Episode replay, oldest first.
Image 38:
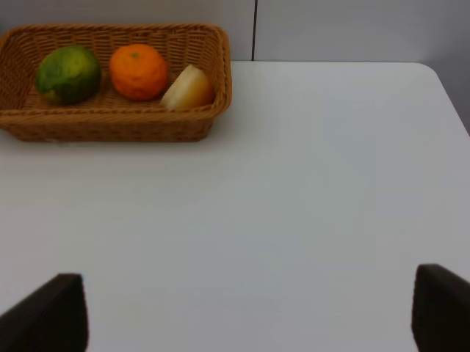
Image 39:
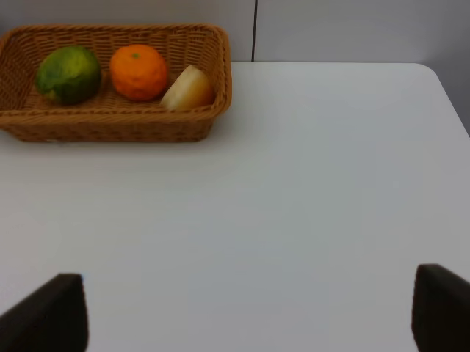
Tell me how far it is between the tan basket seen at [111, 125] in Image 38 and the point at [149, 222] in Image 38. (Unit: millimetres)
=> 120
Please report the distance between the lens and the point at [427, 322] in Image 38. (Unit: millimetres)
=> 111
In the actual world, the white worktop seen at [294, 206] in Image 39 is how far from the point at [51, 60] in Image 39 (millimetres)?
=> 335
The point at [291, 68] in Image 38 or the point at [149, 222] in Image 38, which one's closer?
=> point at [149, 222] in Image 38
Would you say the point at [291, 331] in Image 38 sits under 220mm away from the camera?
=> no
